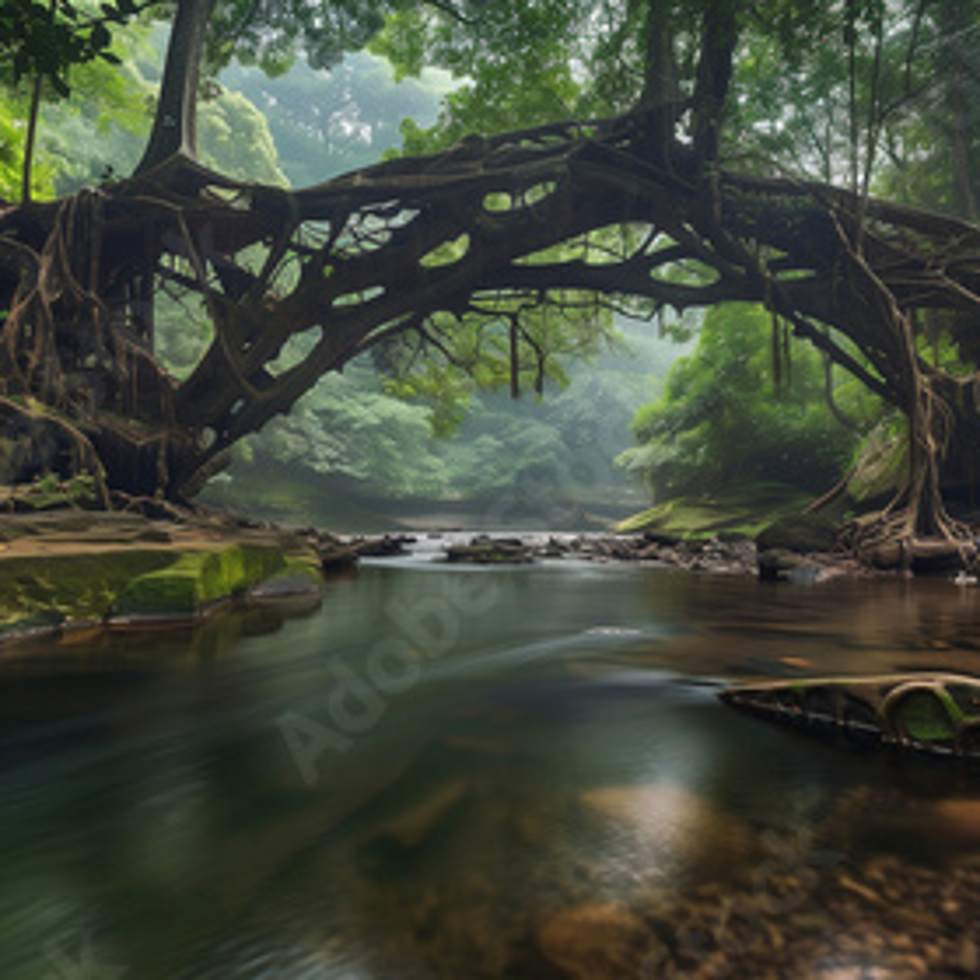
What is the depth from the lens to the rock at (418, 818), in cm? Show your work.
Edge pixels: (388, 838), (467, 782)
Physical size across the line of sight ≈ 33.0 cm
Size in pixels = √((467 - 388)² + (838 - 782)²) = 97 px
Focal length ≈ 630 px
Distance from the camera = focal length · physical size / size in pixels = 630 · 33.0 / 97 = 214.3 cm
